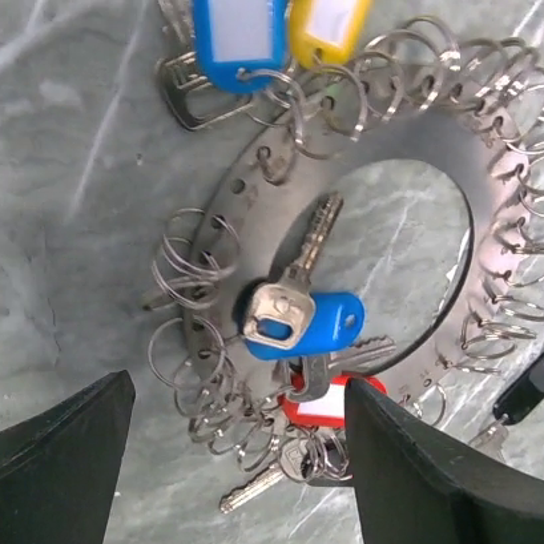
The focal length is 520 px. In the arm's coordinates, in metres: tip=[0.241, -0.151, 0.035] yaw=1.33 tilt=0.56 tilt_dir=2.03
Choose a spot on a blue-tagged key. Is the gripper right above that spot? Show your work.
Blue-tagged key: at (241, 33)
Spot straight below the gripper: (204, 339)
Gap right in the picture: about 0.011 m
Gap up in the picture: about 0.087 m
Picture right, in the arm's axes = (cos(yaw), sin(yaw)) = (cos(1.33), sin(1.33)) = (0.238, 0.971)
Picture up, in the arm's axes = (-sin(yaw), cos(yaw)) = (-0.971, 0.238)
Move = gap right * picture right + gap up * picture up = 0.011 * (0.238, 0.971) + 0.087 * (-0.971, 0.238) = (-0.082, 0.031) m
Goal = tip + move = (0.241, -0.151) + (-0.082, 0.031) = (0.159, -0.120) m
Length of the move = sqrt((-0.082)^2 + 0.031^2) = 0.088 m
Lined up (within 0.02 m)? 0.088 >= 0.02, so no
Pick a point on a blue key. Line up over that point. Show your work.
Blue key: at (335, 326)
Spot straight below the gripper: (204, 339)
Gap right in the picture: about 0.048 m
Gap up in the picture: about -0.005 m (measured in the arm's xy plane; from this camera angle, the point appears above the landing spot)
Picture right, in the arm's axes = (cos(yaw), sin(yaw)) = (cos(1.33), sin(1.33)) = (0.238, 0.971)
Picture up, in the arm's axes = (-sin(yaw), cos(yaw)) = (-0.971, 0.238)
Move = gap right * picture right + gap up * picture up = 0.048 * (0.238, 0.971) + (-0.005) * (-0.971, 0.238) = (0.016, 0.045) m
Goal = tip + move = (0.241, -0.151) + (0.016, 0.045) = (0.257, -0.106) m
Length of the move = sqrt(0.016^2 + 0.045^2) = 0.048 m
Already lined up (within 0.02 m)? 0.048 >= 0.02, so no
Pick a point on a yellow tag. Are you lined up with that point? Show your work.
Yellow tag: at (325, 27)
Spot straight below the gripper: (204, 339)
Gap right in the picture: about 0.036 m
Gap up in the picture: about 0.089 m
Picture right, in the arm's axes = (cos(yaw), sin(yaw)) = (cos(1.33), sin(1.33)) = (0.238, 0.971)
Picture up, in the arm's axes = (-sin(yaw), cos(yaw)) = (-0.971, 0.238)
Move = gap right * picture right + gap up * picture up = 0.036 * (0.238, 0.971) + 0.089 * (-0.971, 0.238) = (-0.078, 0.056) m
Goal = tip + move = (0.241, -0.151) + (-0.078, 0.056) = (0.163, -0.095) m
Length of the move = sqrt((-0.078)^2 + 0.056^2) = 0.096 m
Lined up (within 0.02 m)? 0.096 >= 0.02, so no
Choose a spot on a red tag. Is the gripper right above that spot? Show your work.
Red tag: at (325, 412)
Spot straight below the gripper: (204, 339)
Gap right in the picture: about 0.045 m
Gap up in the picture: about -0.042 m
Picture right, in the arm's axes = (cos(yaw), sin(yaw)) = (cos(1.33), sin(1.33)) = (0.238, 0.971)
Picture up, in the arm's axes = (-sin(yaw), cos(yaw)) = (-0.971, 0.238)
Move = gap right * picture right + gap up * picture up = 0.045 * (0.238, 0.971) + (-0.042) * (-0.971, 0.238) = (0.051, 0.034) m
Goal = tip + move = (0.241, -0.151) + (0.051, 0.034) = (0.292, -0.117) m
Length of the move = sqrt(0.051^2 + 0.034^2) = 0.061 m
Lined up (within 0.02 m)? 0.061 >= 0.02, so no
